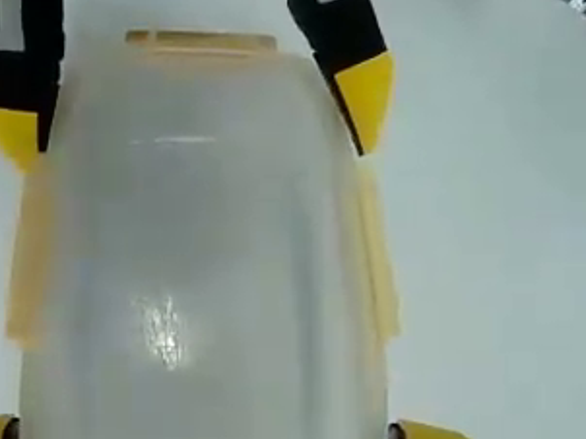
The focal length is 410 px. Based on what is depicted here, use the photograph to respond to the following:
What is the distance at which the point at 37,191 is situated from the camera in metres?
0.129

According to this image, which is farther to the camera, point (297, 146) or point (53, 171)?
point (297, 146)

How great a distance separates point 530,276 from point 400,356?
12.6 centimetres

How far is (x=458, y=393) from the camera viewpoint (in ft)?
0.662

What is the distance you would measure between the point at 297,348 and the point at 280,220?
49mm

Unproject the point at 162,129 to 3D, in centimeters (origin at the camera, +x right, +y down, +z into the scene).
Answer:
(-5.1, -3.6, 15.4)

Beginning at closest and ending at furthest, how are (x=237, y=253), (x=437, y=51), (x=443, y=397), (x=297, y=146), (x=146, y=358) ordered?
(x=146, y=358) < (x=237, y=253) < (x=297, y=146) < (x=443, y=397) < (x=437, y=51)

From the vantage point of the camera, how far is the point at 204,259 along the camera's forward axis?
14.5cm

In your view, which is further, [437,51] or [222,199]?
[437,51]

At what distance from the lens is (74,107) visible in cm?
14.5

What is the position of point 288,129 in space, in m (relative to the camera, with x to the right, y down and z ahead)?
(-0.001, -0.038, 0.171)

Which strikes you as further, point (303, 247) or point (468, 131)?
point (468, 131)

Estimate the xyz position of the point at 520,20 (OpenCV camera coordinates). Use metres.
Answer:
(0.313, -0.251, 0.429)

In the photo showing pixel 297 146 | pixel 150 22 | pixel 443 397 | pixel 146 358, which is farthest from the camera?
pixel 150 22

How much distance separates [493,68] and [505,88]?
0.93 inches

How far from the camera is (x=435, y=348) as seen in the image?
0.682 ft

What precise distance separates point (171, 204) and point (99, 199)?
27 millimetres

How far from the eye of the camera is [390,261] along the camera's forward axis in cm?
22.0

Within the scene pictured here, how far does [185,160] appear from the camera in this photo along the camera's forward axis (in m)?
0.154

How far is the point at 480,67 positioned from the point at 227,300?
12.79 inches

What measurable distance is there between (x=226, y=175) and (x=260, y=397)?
84mm

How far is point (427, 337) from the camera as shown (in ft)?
0.687

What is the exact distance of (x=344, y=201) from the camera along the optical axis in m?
0.169
